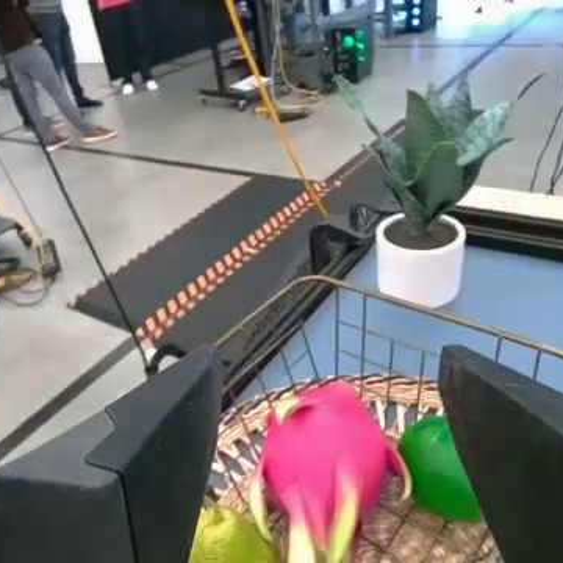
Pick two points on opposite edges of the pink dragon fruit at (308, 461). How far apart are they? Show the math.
True size: about 9.1 cm
Edges: (268, 419), (364, 520)
Size in the image = sqrt((364 - 268)^2 + (520 - 419)^2) = 139 px
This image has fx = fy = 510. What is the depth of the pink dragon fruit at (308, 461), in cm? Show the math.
Depth = focal length * true size / size in the image = 510 * 9.1 / 139 = 33.4 cm
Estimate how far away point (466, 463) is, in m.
0.094
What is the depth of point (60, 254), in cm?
279.7
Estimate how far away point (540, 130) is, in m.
3.164
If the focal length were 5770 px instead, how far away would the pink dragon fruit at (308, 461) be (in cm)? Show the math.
Depth = focal length * true size / size in the image = 5770 * 9.1 / 139 = 377.7 cm
